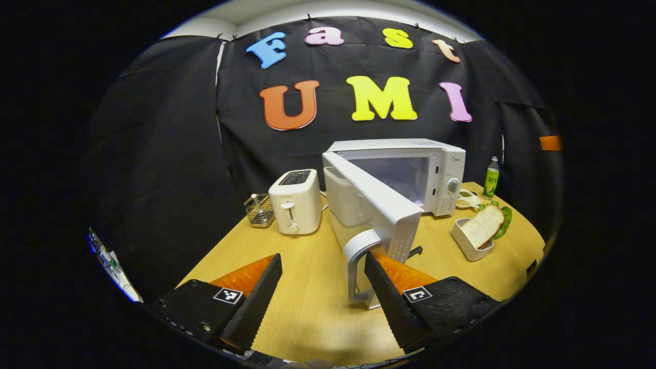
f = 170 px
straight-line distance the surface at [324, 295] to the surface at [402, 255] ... 21.4 centimetres
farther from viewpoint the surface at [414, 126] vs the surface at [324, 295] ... the surface at [414, 126]
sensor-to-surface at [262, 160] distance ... 79.1 centimetres
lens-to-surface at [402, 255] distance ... 13.2 centimetres
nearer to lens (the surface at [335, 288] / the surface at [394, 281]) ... the surface at [394, 281]
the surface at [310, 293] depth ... 25.5 centimetres
